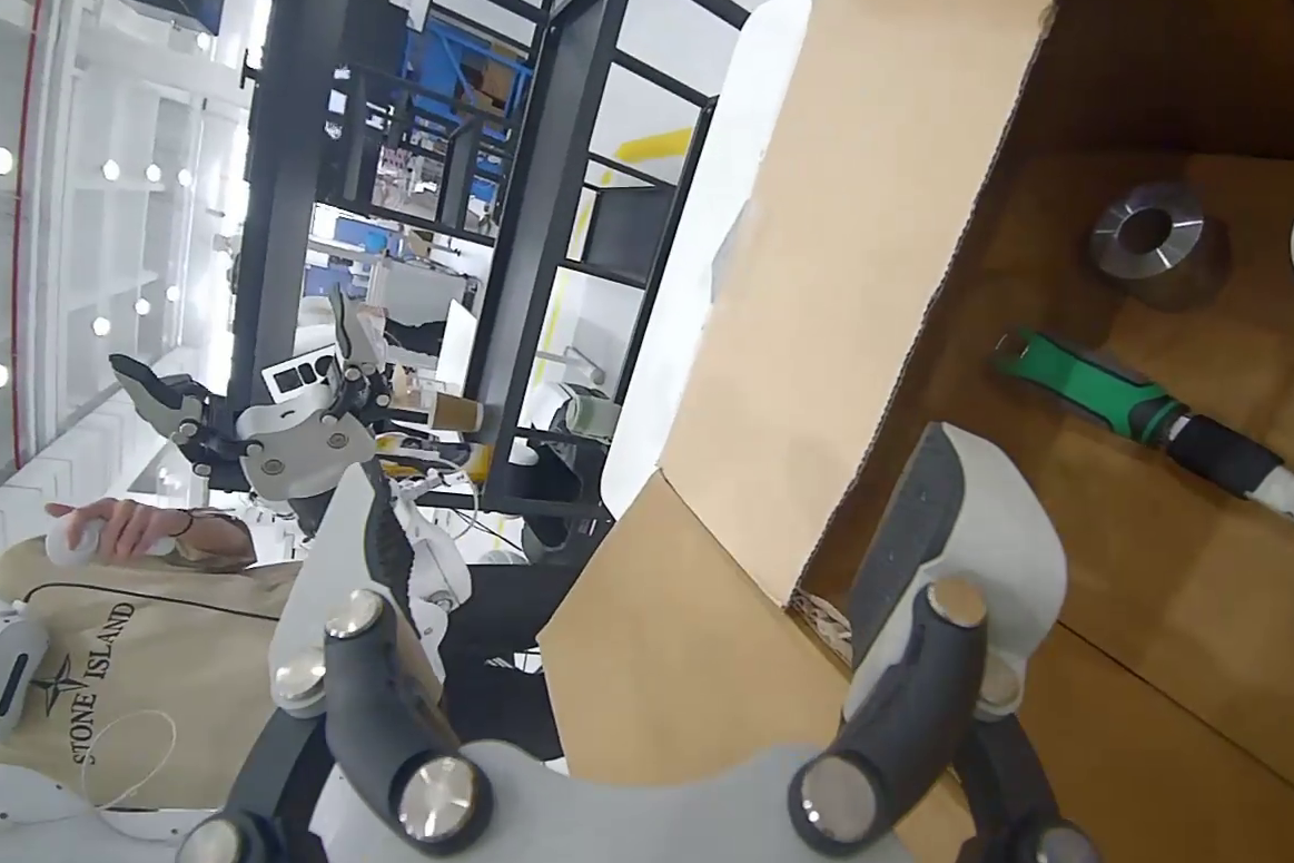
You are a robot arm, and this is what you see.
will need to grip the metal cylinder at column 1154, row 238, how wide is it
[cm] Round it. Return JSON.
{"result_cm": 4}
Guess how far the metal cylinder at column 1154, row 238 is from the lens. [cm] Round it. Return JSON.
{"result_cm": 20}
